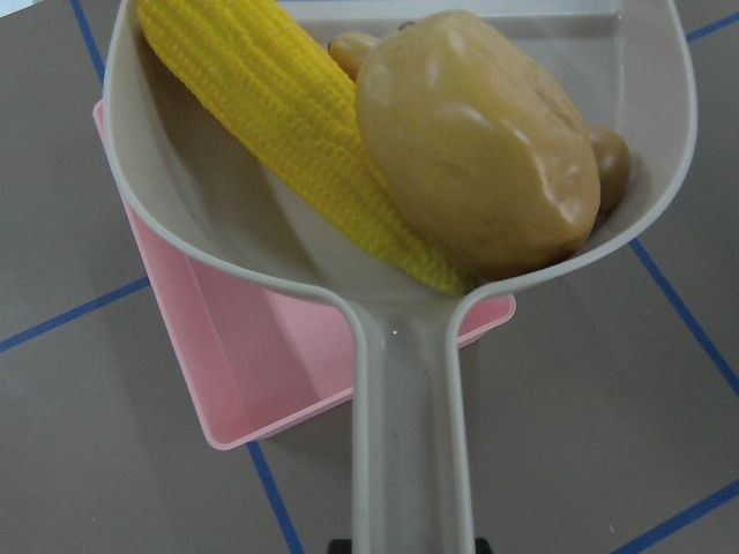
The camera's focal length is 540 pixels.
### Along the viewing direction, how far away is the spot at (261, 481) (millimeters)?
460

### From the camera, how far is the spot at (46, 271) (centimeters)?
52.5

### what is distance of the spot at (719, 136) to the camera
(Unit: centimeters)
52.9

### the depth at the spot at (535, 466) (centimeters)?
45.0

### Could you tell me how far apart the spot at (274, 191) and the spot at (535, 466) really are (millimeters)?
358

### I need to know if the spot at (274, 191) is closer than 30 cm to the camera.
yes

